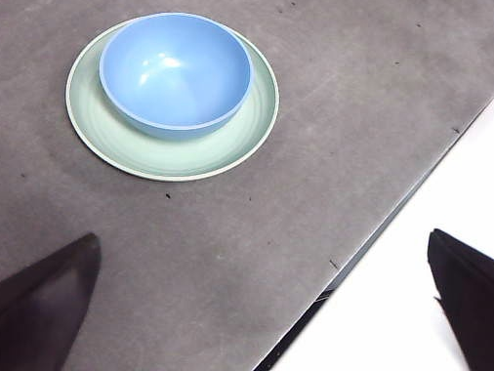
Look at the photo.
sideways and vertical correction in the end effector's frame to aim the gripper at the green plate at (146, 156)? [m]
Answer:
left: 0.110 m; down: 0.088 m
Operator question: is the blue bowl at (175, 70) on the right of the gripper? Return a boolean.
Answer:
false
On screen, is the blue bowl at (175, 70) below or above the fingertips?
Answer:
above
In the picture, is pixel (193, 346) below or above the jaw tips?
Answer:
below
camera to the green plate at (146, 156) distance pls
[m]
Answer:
0.406 m
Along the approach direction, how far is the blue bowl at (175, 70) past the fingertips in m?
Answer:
0.349 m
